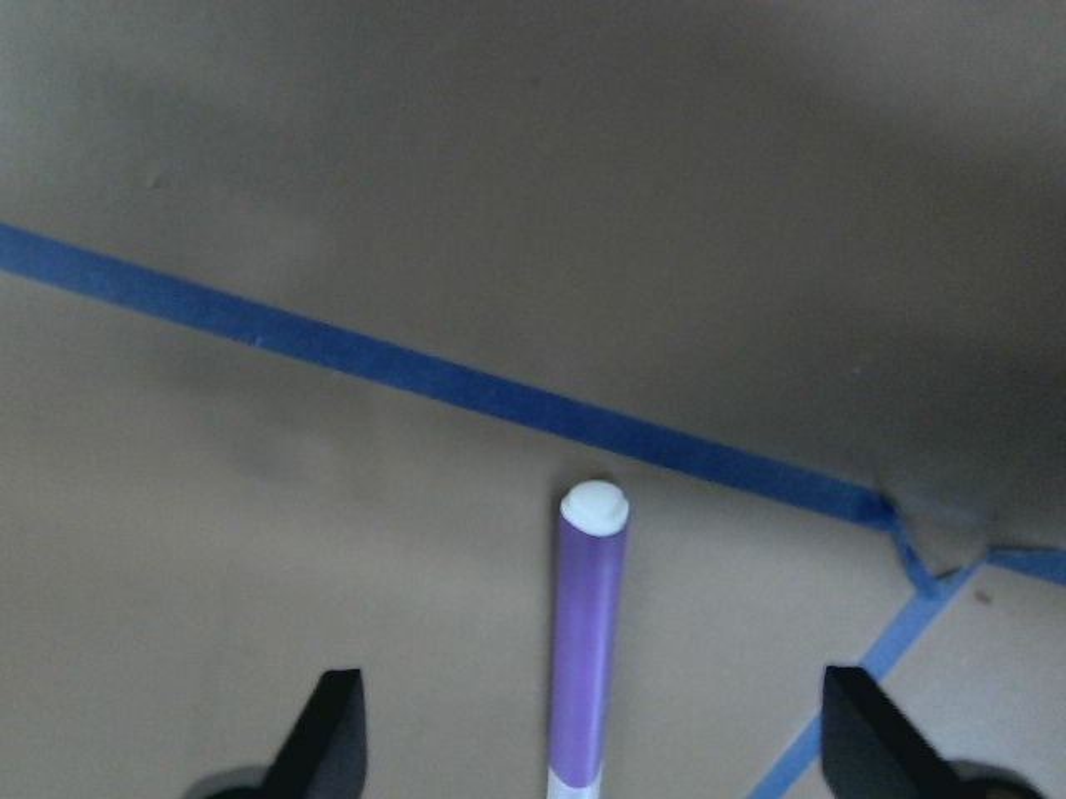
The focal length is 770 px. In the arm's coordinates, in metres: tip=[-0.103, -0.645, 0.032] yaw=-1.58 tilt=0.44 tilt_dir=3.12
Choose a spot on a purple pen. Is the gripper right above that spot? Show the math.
Purple pen: pixel (593, 523)
Going straight down, the gripper lands at: (589, 585)
Offset right in the image ≈ 0.000 m
Offset up in the image ≈ 0.020 m
Image right, in the arm's axes = (cos(yaw), sin(yaw)) = (cos(-1.58), sin(-1.58)) = (-0.009, -1.000)
Image up, in the arm's axes = (-sin(yaw), cos(yaw)) = (1.000, -0.009)
Move = offset right · image right + offset up · image up = 0.000 · (-0.009, -1.000) + 0.020 · (1.000, -0.009) = (0.020, 0.000) m
Target = tip + move = (-0.103, -0.645) + (0.020, 0.000) = (-0.083, -0.645) m
Distance to move = √(0.020² + 0.000²) = 0.02000 m
Lined up (within 0.02 m)? 0.02000 ≥ 0.02, so no
